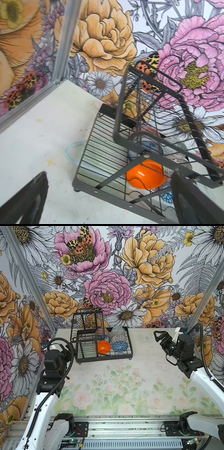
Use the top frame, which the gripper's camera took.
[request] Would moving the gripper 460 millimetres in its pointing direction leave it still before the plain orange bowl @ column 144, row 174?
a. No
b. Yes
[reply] a
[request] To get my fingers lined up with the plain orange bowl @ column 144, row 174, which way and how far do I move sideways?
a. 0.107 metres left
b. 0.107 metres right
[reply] b
